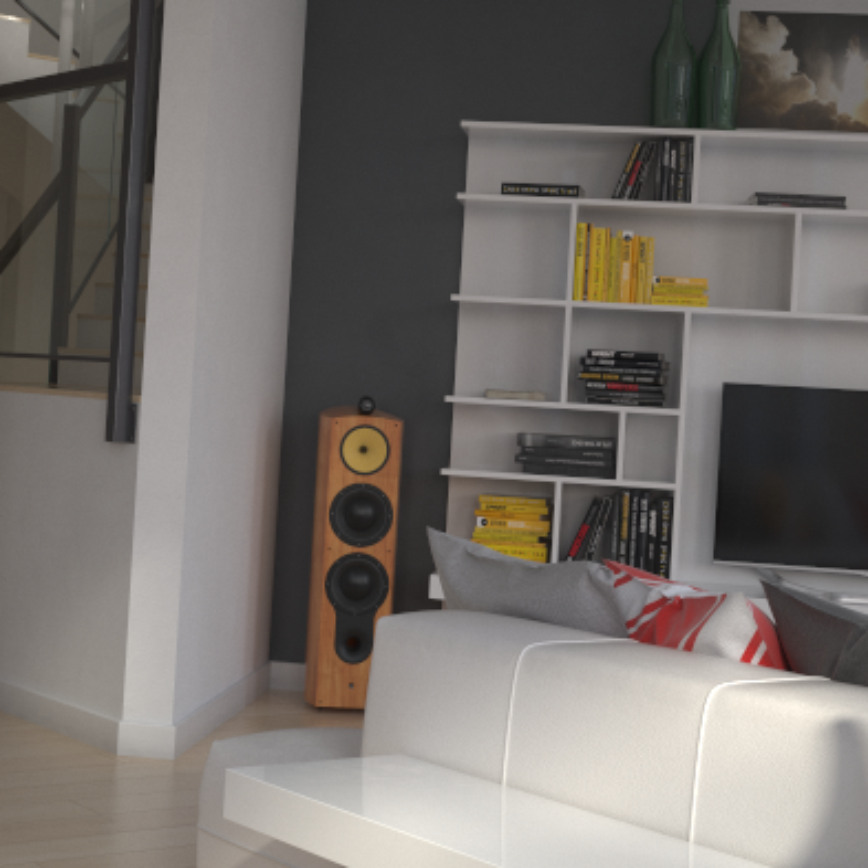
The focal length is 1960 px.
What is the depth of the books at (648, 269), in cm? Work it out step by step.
Edge pixels: (652, 236), (644, 303)
Physical size ≈ 23.1 cm
Size in the image = √((652 − 644)² + (303 − 236)²) = 67 px
Distance from the camera = focal length × physical size / size in the image = 1960 × 23.1 / 67 = 675.8 cm
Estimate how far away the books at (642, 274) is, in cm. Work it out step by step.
Edge pixels: (644, 236), (642, 303)
Physical size ≈ 23.3 cm
Size in the image = √((644 − 642)² + (303 − 236)²) = 67 px
Distance from the camera = focal length × physical size / size in the image = 1960 × 23.3 / 67 = 681.6 cm
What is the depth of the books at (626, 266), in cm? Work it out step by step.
Edge pixels: (626, 230), (624, 303)
Physical size ≈ 25.2 cm
Size in the image = √((626 − 624)² + (303 − 230)²) = 73 px
Distance from the camera = focal length × physical size / size in the image = 1960 × 25.2 / 73 = 676.6 cm
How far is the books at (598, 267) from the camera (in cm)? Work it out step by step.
Edge pixels: (598, 228), (595, 301)
Physical size ≈ 25.3 cm
Size in the image = √((598 − 595)² + (301 − 228)²) = 73 px
Distance from the camera = focal length × physical size / size in the image = 1960 × 25.3 / 73 = 679.3 cm
